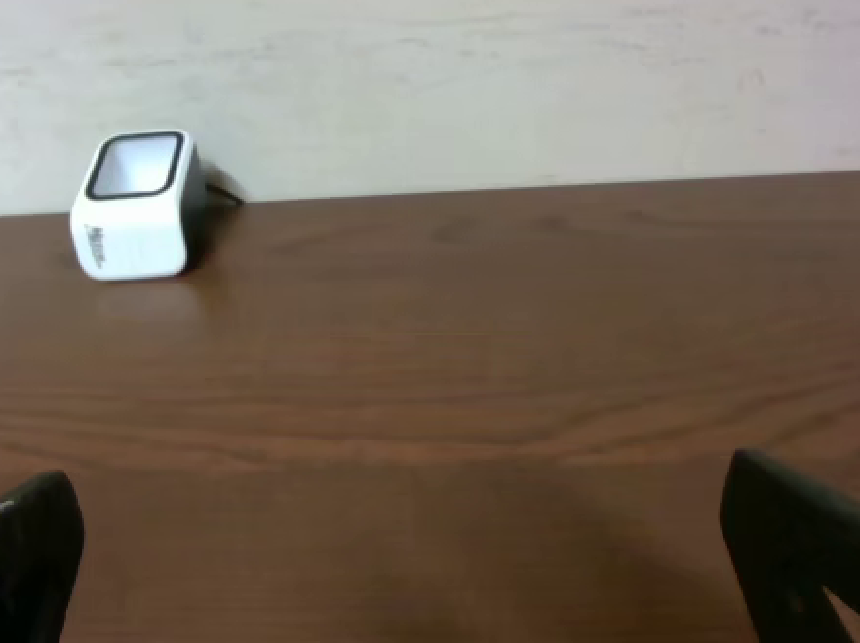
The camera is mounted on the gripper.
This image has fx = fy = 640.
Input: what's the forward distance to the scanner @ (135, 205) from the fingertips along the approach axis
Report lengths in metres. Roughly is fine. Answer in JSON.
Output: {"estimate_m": 0.39}
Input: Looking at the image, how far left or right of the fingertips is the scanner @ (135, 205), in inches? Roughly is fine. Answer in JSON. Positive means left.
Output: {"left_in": 8}
